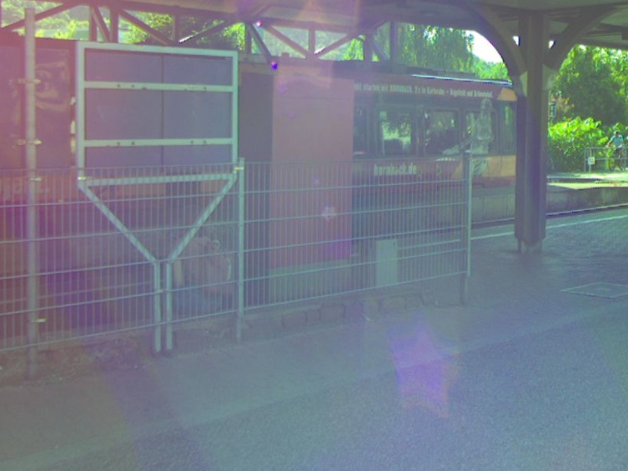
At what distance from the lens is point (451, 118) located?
25.7 m

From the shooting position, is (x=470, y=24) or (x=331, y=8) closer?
(x=331, y=8)

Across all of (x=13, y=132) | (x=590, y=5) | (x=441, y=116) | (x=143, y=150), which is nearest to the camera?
(x=13, y=132)

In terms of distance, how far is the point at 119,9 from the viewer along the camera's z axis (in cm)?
2129

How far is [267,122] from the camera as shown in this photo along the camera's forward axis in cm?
668

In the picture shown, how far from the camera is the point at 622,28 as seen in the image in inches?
494

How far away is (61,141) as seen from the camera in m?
5.00

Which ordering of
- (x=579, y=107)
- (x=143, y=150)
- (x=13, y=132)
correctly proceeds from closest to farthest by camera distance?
1. (x=13, y=132)
2. (x=143, y=150)
3. (x=579, y=107)

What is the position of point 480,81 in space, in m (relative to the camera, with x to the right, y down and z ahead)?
(4.62, -4.11, 22.74)

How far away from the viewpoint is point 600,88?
48.5 m

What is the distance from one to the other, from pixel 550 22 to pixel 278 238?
6.04m

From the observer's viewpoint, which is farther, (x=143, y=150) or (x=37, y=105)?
(x=143, y=150)

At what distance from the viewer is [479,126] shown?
22.9m

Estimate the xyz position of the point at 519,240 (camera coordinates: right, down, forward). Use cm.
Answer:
(291, 5, 1190)

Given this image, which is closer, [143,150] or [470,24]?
[143,150]

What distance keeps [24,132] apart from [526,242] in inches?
310

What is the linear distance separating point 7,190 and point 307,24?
21495mm

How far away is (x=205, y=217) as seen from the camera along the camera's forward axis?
565cm

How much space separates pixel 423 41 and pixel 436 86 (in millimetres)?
20536

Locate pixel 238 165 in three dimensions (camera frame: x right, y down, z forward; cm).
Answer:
(-53, -47, 573)

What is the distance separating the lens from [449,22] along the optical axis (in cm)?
1169

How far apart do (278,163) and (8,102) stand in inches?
92.9

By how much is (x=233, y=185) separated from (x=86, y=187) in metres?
1.08
